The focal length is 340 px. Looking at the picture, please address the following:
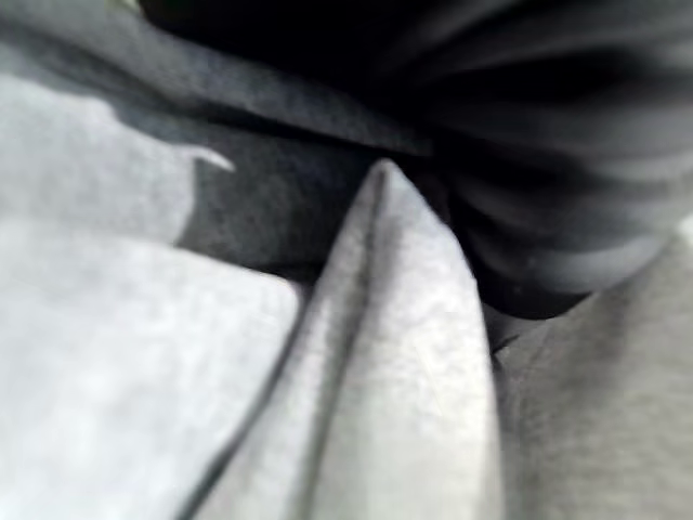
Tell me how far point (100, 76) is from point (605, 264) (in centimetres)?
11.5

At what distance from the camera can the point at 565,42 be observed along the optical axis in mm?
51

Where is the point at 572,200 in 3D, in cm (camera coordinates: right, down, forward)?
(4.3, -1.5, 6.6)

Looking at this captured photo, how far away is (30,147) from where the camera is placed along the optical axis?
6.0cm

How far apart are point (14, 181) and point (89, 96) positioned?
0.89 inches

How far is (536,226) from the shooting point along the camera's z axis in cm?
7.2

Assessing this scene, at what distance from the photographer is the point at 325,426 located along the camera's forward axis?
0.062 metres

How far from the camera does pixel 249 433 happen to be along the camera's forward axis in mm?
61

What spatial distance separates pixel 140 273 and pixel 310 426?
41mm

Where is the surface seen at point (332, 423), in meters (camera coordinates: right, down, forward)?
(-0.004, 0.026, 0.062)

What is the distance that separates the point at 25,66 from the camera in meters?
0.069

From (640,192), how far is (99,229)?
9.9 cm

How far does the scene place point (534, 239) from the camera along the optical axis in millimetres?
74

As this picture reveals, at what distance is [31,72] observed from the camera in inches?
2.59

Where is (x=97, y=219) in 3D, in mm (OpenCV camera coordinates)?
(-48, -11, 64)

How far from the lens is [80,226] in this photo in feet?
0.201

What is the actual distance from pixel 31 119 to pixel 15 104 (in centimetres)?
1.2
